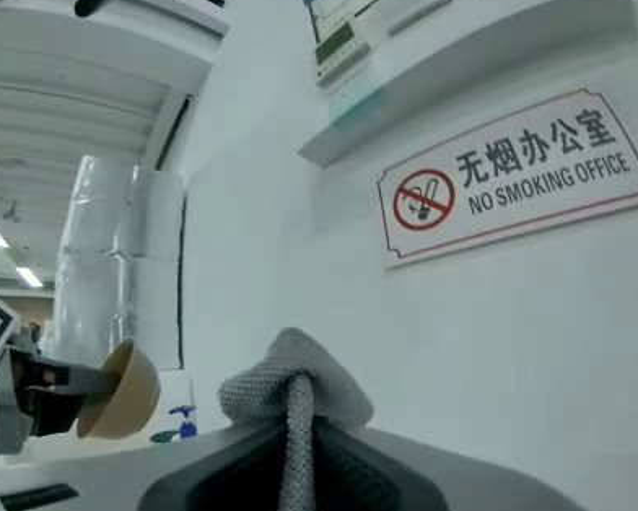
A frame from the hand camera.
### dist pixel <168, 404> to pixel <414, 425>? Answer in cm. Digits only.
63.0

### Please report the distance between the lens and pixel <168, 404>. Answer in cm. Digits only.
50.7

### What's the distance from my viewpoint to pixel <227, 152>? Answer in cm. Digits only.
65.6

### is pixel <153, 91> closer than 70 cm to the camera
no

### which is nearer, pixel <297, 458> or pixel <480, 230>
pixel <297, 458>

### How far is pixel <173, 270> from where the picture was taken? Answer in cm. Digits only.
72.7

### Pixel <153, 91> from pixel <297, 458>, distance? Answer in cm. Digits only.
213.1

